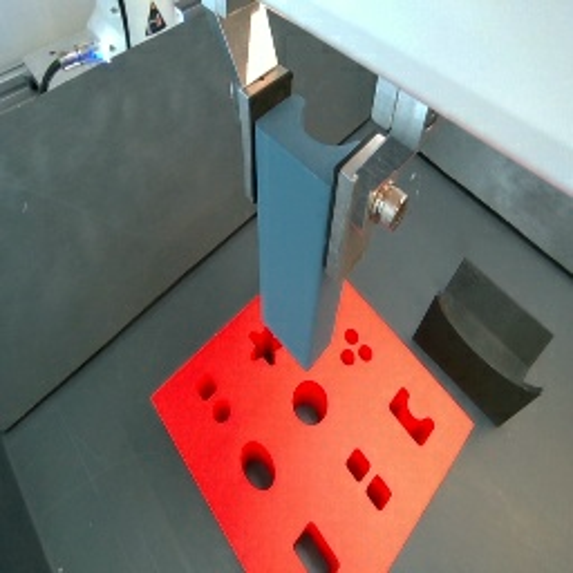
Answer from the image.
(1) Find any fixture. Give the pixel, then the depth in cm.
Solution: (482,336), 43.5 cm
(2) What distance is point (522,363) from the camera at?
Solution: I'd estimate 42.0 cm.
